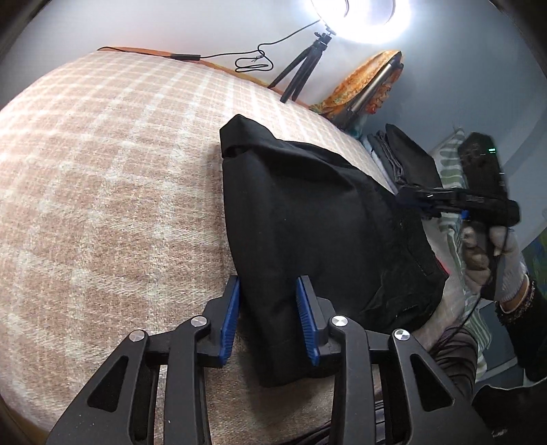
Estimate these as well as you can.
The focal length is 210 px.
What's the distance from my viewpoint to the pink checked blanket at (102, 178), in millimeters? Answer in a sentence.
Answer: The pink checked blanket at (102, 178) has a depth from the camera of 115 mm.
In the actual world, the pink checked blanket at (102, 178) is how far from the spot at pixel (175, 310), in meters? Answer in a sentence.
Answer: A straight line from the pink checked blanket at (102, 178) to the spot at pixel (175, 310) would be 0.108 m long.
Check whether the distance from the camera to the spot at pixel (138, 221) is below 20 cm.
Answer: yes
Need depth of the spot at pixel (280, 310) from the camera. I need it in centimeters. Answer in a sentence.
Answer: Relative to the camera, the spot at pixel (280, 310) sits at a depth of 10.7 cm.
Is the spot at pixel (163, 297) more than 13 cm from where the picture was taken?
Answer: no
